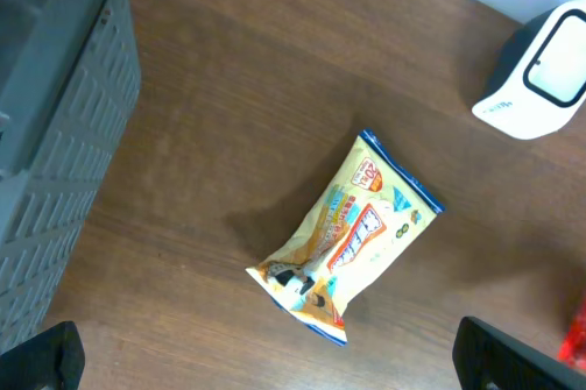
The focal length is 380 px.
**How far must the end effector move forward until its tips are level with the yellow snack packet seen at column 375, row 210?
1: 0.300 metres
2: 0.156 metres**
1

**what sideways move puts the gripper in line with the yellow snack packet?
1: left 0.113 metres
2: right 0.113 metres**
2

